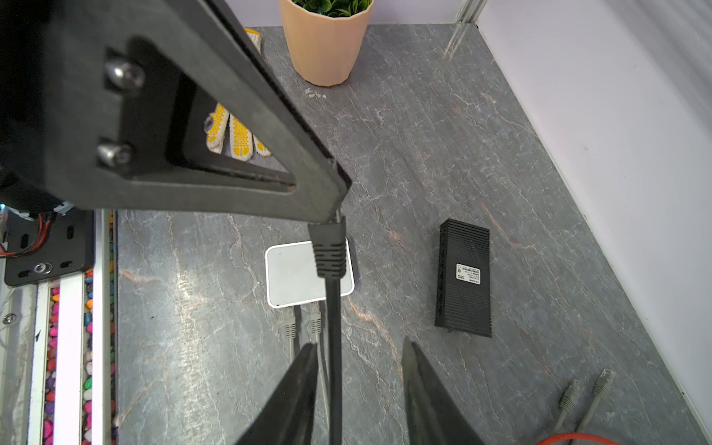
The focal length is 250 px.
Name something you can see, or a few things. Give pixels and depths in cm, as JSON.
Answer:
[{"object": "black plug", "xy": [329, 250], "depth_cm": 9.5}, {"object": "label", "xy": [464, 277], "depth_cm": 34.1}]

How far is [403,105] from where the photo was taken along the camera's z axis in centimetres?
46.0

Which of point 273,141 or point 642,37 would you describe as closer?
point 273,141

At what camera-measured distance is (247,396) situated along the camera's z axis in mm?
273

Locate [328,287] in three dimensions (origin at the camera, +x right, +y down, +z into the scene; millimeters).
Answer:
(-12, 28, 101)

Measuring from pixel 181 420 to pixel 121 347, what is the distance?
0.097 metres

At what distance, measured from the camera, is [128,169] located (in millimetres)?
73

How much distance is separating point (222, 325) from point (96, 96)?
0.290 meters

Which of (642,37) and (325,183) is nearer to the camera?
(325,183)

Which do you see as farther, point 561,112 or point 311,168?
point 561,112

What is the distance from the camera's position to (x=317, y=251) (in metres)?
0.096

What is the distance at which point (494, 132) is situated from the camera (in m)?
0.481

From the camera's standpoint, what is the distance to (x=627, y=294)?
0.415 metres

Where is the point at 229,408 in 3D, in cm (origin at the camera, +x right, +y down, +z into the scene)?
(-13.9, 19.5, 26.7)

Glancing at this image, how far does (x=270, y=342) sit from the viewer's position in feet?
0.967

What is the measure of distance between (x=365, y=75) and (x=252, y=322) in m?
0.424

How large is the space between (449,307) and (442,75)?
1.387 ft

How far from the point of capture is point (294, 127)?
0.248ft
